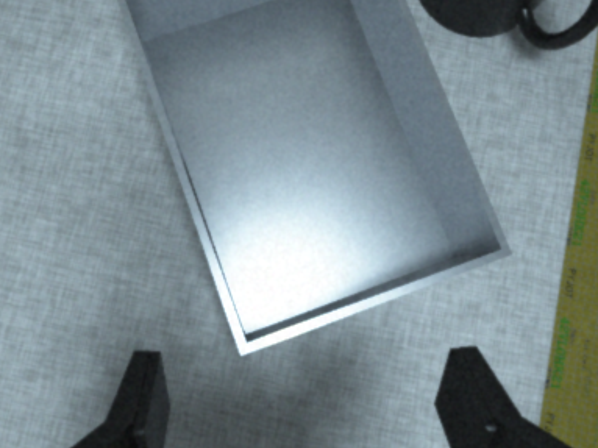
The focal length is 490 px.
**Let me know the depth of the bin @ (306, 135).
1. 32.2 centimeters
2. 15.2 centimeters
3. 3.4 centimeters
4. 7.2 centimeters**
1

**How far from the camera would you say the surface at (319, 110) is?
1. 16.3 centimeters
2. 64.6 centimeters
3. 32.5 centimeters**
3

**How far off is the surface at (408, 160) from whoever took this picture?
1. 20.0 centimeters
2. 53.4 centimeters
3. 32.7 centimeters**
3

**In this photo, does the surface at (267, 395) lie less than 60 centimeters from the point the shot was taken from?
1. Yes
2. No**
1

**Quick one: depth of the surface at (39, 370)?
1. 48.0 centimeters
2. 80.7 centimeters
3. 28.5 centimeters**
3

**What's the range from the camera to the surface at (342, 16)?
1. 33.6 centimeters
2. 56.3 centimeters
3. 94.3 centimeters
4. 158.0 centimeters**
1

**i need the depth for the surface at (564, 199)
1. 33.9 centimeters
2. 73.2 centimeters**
1

